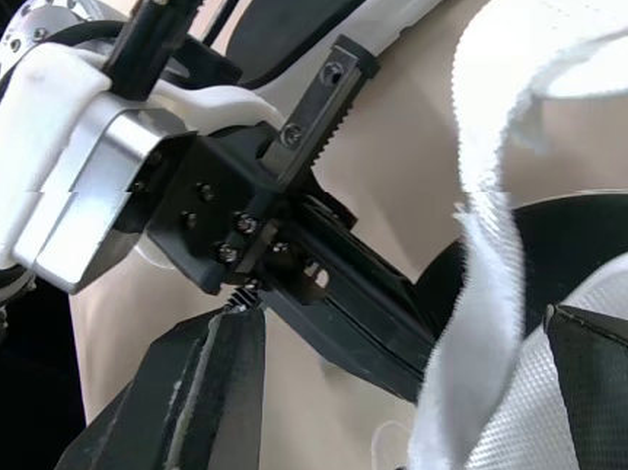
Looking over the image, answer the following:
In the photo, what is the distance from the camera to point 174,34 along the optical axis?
0.401 feet

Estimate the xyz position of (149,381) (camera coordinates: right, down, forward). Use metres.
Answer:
(-0.020, 0.018, 0.068)

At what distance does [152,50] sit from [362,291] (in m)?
0.076

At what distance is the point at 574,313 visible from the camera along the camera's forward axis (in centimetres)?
9.3

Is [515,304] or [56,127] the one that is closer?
[515,304]

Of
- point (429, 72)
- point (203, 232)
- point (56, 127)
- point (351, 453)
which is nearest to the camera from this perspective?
point (56, 127)

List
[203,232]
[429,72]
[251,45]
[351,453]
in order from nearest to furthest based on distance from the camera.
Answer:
[203,232], [351,453], [429,72], [251,45]

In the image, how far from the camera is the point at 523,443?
10.6 centimetres

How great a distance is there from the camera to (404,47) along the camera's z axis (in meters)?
0.241

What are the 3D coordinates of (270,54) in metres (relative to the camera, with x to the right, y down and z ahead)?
(-0.019, -0.079, 0.258)

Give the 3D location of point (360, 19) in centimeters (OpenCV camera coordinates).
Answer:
(1.9, -8.7, 23.4)

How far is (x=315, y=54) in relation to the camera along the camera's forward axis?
0.246 m

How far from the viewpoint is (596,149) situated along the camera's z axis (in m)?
0.164

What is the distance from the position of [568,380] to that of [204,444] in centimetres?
5.9

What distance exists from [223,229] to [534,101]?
9.4cm

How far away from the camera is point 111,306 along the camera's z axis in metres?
0.346

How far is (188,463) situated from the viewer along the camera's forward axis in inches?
2.33

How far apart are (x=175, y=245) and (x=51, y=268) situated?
4.5 cm

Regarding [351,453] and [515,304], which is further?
[351,453]

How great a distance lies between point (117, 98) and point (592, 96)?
8.8cm

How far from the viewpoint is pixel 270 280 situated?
16.0 centimetres

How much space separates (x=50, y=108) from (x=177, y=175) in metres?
0.048

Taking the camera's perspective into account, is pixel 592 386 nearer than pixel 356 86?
Yes
